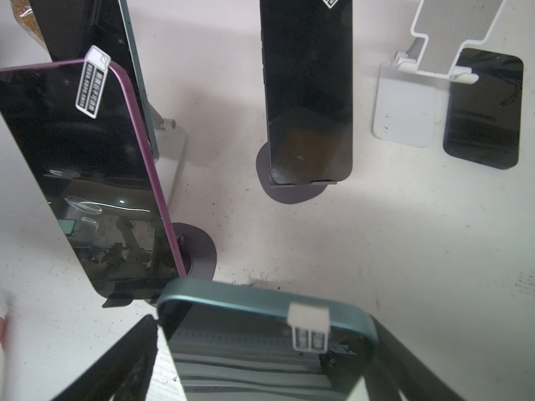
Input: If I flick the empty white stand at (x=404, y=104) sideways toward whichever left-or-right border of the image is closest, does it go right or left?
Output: Right.
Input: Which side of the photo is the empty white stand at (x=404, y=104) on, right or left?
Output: Right.
